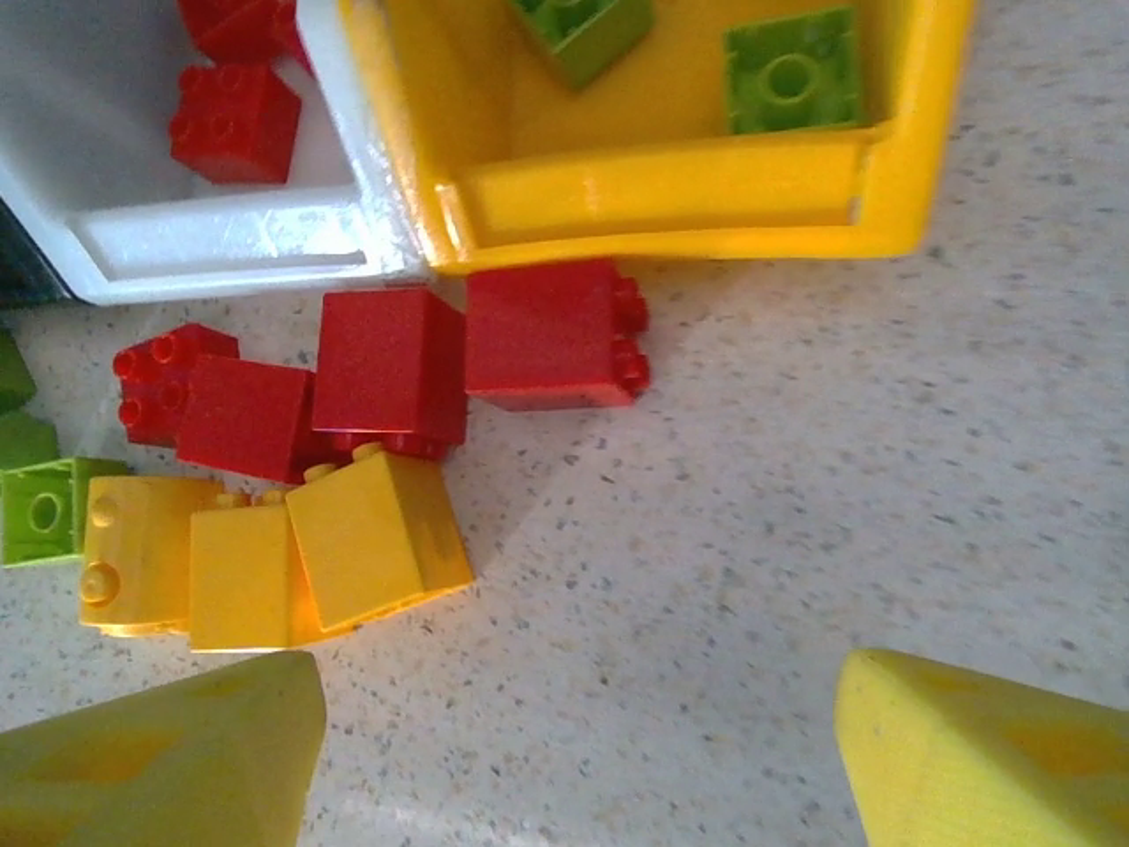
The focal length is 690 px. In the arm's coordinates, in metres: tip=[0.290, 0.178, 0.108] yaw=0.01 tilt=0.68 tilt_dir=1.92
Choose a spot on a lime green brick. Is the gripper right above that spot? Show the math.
Lime green brick: at (794, 69)
Going straight down, the gripper lands at: (670, 620)
Offset right in the picture ≈ 0.039 m
Offset up in the picture ≈ 0.136 m
Picture right, in the arm's axes = (cos(yaw), sin(yaw)) = (cos(0.01), sin(0.01)) = (1.000, 0.010)
Picture up, in the arm's axes = (-sin(yaw), cos(yaw)) = (-0.010, 1.000)
Move = offset right · picture right + offset up · picture up = 0.039 · (1.000, 0.010) + 0.136 · (-0.010, 1.000) = (0.038, 0.136) m
Goal = tip + move = (0.290, 0.178) + (0.038, 0.136) = (0.328, 0.314) m
Length of the move = √(0.038² + 0.136²) = 0.141 m
Lined up (within 0.02 m)? 0.141 ≥ 0.02, so no
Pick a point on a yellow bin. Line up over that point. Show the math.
Yellow bin: at (523, 168)
Going straight down, the gripper lands at: (670, 620)
Offset right in the picture ≈ -0.024 m
Offset up in the picture ≈ 0.106 m
Picture right, in the arm's axes = (cos(yaw), sin(yaw)) = (cos(0.01), sin(0.01)) = (1.000, 0.010)
Picture up, in the arm's axes = (-sin(yaw), cos(yaw)) = (-0.010, 1.000)
Move = offset right · picture right + offset up · picture up = -0.024 · (1.000, 0.010) + 0.106 · (-0.010, 1.000) = (-0.025, 0.106) m
Goal = tip + move = (0.290, 0.178) + (-0.025, 0.106) = (0.265, 0.284) m
Length of the move = √((-0.025)² + 0.106²) = 0.109 m
Already lined up (within 0.02 m)? 0.109 ≥ 0.02, so no
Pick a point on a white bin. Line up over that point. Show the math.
White bin: at (131, 228)
Going straight down, the gripper lands at: (670, 620)
Offset right in the picture ≈ -0.143 m
Offset up in the picture ≈ 0.109 m
Picture right, in the arm's axes = (cos(yaw), sin(yaw)) = (cos(0.01), sin(0.01)) = (1.000, 0.010)
Picture up, in the arm's axes = (-sin(yaw), cos(yaw)) = (-0.010, 1.000)
Move = offset right · picture right + offset up · picture up = -0.143 · (1.000, 0.010) + 0.109 · (-0.010, 1.000) = (-0.144, 0.108) m
Goal = tip + move = (0.290, 0.178) + (-0.144, 0.108) = (0.146, 0.286) m
Length of the move = √((-0.144)² + 0.108²) = 0.180 m
Already lined up (within 0.02 m)? 0.180 ≥ 0.02, so no
